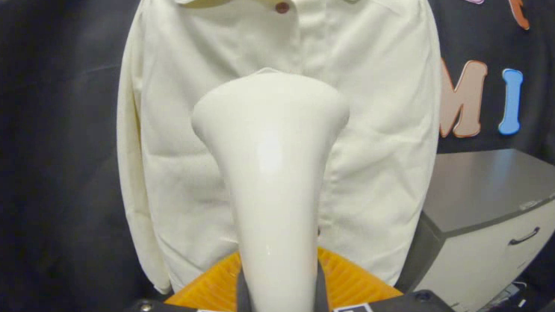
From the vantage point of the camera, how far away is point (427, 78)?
0.760 feet

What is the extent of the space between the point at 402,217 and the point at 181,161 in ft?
0.90

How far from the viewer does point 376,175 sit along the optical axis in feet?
0.83

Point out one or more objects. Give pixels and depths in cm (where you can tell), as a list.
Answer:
- cabinet [494,195]
- cloth wall [24,89]
- shirt [375,89]: 23.5 cm
- steamer [271,165]

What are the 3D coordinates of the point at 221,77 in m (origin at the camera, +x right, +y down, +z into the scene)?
(-0.059, -0.093, 0.233)

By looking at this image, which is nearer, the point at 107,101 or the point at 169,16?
the point at 169,16

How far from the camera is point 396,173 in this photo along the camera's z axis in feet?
0.83

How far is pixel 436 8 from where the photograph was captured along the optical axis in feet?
1.62

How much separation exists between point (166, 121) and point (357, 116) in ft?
0.68

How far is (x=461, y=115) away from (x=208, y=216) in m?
0.81

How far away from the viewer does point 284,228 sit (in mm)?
99

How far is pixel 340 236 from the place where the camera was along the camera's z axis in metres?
0.27

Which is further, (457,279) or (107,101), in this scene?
(107,101)

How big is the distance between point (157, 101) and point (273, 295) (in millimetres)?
240

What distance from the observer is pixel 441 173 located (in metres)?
0.41

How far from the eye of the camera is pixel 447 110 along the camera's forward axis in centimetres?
61.9

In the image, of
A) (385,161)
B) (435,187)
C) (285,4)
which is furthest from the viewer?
(435,187)

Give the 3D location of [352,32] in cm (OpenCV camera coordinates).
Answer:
(8.2, -15.3, 21.9)
